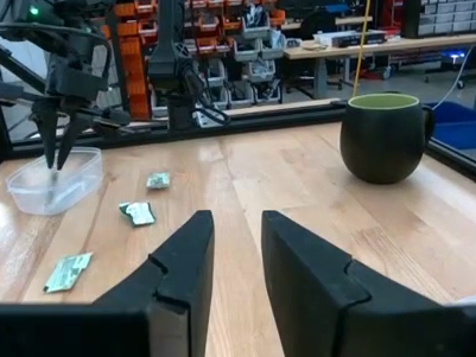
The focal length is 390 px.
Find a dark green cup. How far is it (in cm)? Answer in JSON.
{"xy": [387, 127], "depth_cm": 46.4}
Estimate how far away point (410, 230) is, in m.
0.405
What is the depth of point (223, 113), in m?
0.801
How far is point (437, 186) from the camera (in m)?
0.483
